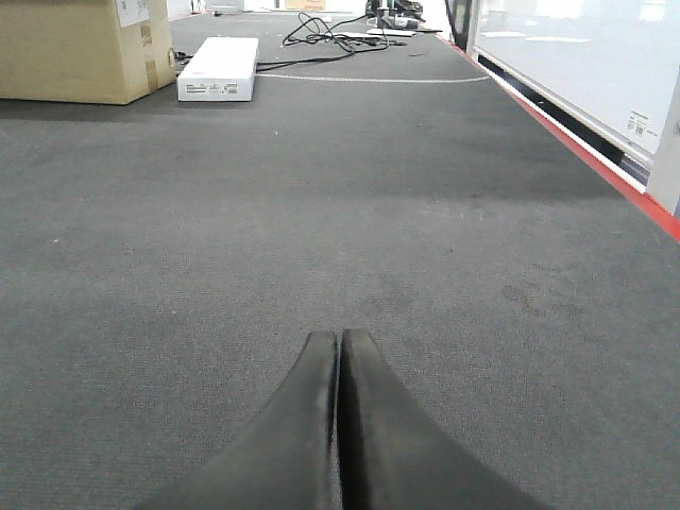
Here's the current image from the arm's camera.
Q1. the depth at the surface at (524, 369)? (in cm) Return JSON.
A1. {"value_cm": 36.4}

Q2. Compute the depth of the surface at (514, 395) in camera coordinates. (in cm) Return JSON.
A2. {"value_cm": 34.2}

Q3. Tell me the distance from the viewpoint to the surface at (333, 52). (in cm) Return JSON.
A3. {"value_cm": 166.8}

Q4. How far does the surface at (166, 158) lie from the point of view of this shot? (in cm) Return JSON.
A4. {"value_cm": 73.9}

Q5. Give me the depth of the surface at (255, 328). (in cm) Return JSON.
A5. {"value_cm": 39.6}

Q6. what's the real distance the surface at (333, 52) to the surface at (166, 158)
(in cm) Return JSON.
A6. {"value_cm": 106.7}

